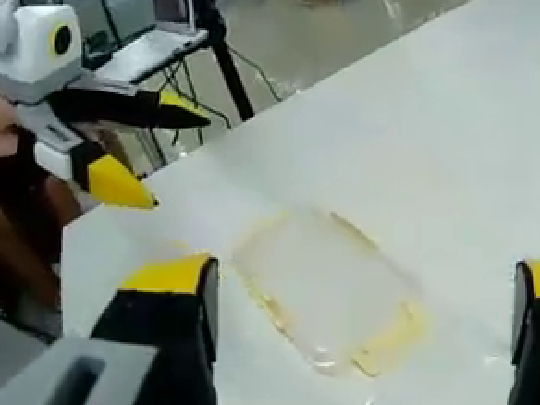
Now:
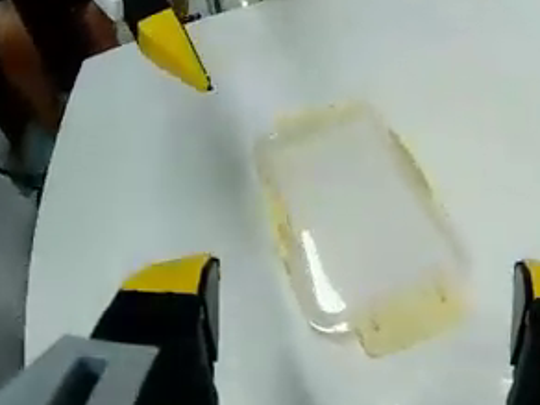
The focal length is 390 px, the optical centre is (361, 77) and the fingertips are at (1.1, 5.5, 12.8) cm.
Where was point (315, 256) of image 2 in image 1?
[300, 316]
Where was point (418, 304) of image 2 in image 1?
[394, 327]
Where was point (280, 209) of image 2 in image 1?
[262, 293]
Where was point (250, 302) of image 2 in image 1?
[259, 364]
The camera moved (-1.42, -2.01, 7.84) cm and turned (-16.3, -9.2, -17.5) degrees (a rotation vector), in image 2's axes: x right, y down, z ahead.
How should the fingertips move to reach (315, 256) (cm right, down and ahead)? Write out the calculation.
Same point in image 1: (300, 316)
Lens distortion: too large to triangulate
Depth: about 22.9 cm
Right of the camera: about -2.9 cm
Down from the camera: about 11.4 cm
From the fingertips = (right, down, depth) - fingertips = (-2.9, 11.4, 22.9) - (1.1, 5.5, 12.8) = (-4.0, 5.9, 10.1) cm
Between the fingers? no
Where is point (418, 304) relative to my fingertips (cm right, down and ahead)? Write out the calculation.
Same point in image 1: (394, 327)
Lens distortion: too large to triangulate
Depth: about 19.8 cm
Right of the camera: about 3.4 cm
Down from the camera: about 13.2 cm
From the fingertips = (right, down, depth) - fingertips = (3.4, 13.2, 19.8) - (1.1, 5.5, 12.8) = (2.3, 7.7, 7.0) cm
Between the fingers? no
